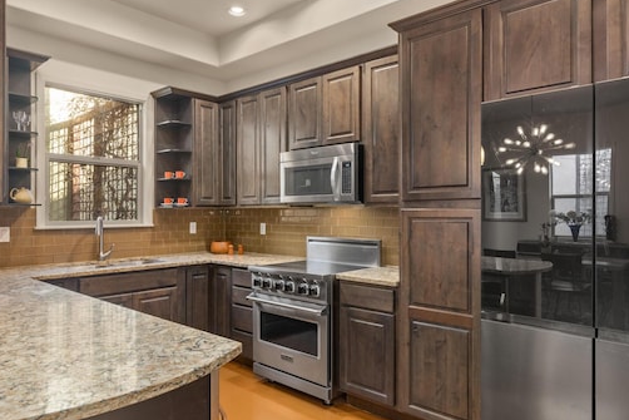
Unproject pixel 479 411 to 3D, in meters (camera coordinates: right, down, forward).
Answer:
(0.88, 1.08, 2.42)

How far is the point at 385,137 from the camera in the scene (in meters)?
3.25

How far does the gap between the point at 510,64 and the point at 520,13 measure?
26 centimetres

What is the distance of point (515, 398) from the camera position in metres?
2.12

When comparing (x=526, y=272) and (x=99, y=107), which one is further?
(x=99, y=107)

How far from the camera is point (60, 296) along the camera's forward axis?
2.15m

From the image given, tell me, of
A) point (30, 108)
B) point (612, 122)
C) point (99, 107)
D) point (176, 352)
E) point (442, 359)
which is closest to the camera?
point (176, 352)

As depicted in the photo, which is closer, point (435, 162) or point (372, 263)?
point (435, 162)

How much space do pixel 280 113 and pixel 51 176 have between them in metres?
2.03

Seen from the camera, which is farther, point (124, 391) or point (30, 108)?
point (30, 108)

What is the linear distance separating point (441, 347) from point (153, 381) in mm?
1926

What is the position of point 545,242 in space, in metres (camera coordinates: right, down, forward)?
(1.05, 0.15, 2.06)

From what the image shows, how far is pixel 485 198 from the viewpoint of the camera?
2282 millimetres

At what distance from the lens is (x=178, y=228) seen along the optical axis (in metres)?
4.57

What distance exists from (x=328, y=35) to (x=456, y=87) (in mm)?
1388

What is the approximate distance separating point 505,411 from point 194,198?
319cm

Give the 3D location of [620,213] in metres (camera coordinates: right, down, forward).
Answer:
(1.25, 0.02, 1.85)

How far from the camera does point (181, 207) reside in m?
4.30

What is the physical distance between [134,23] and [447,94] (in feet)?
8.78

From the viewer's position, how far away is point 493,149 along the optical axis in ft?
7.40

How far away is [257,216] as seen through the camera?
4.71 meters

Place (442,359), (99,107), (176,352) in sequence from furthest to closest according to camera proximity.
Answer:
(99,107), (442,359), (176,352)

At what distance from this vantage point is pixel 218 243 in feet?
15.1
